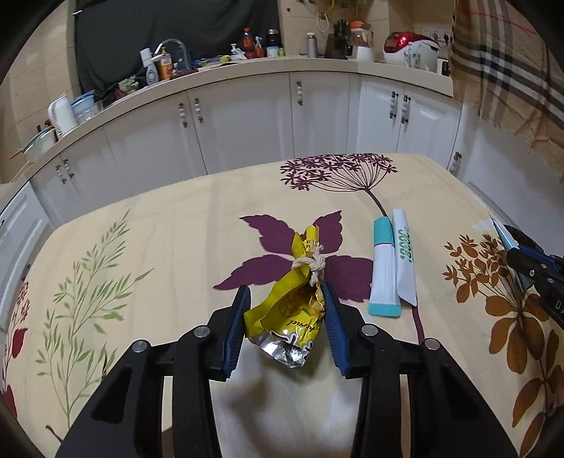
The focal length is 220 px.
Please report the distance between the lens and the spot at pixel <389, 249>. In inches, please. A rough figure will do.
Around 6 in
Who's closer to the camera, the spot at pixel <261, 232> or the spot at pixel <390, 273>?
The spot at pixel <390, 273>
Depth check: is the spot at pixel <225, 141> in front of the spot at pixel <366, 249> from the camera's point of view?
No
The spot at pixel <236, 138> is how far from the spot at pixel <390, 273> in inches? A rough figure will do.
Around 37 in
Are the camera and the spot at pixel <282, 146> separated by more than 70 in?
No
How far away does the spot at pixel <236, 138> sit from the point where this was shot in inches? A rough figure will do.
Around 35 in
